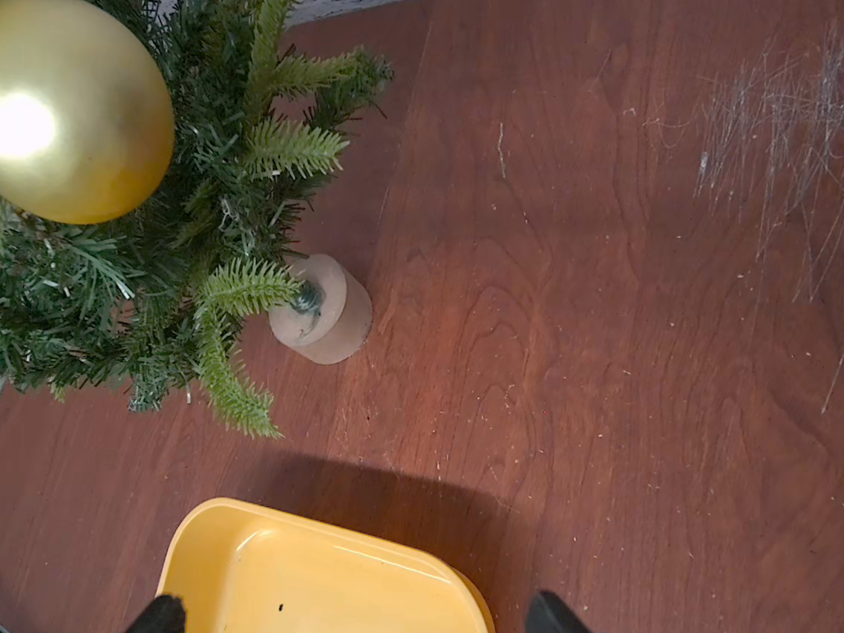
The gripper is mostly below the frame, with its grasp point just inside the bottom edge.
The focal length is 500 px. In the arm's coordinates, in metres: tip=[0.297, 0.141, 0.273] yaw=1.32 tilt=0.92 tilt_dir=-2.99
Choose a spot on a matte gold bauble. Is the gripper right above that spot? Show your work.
Matte gold bauble: pixel (56, 92)
Going straight down, the gripper lands at: (552, 568)
Offset right in the picture: about -0.063 m
Offset up in the picture: about 0.111 m
Picture right, in the arm's axes = (cos(yaw), sin(yaw)) = (cos(1.32), sin(1.32)) = (0.248, 0.969)
Picture up, in the arm's axes = (-sin(yaw), cos(yaw)) = (-0.969, 0.248)
Move = offset right * picture right + offset up * picture up = -0.063 * (0.248, 0.969) + 0.111 * (-0.969, 0.248) = (-0.123, -0.034) m
New position = tip + move = (0.297, 0.141) + (-0.123, -0.034) = (0.174, 0.107) m
Length of the move = sqrt((-0.123)^2 + (-0.034)^2) = 0.128 m
Lined up (within 0.02 m)? 0.128 >= 0.02, so no
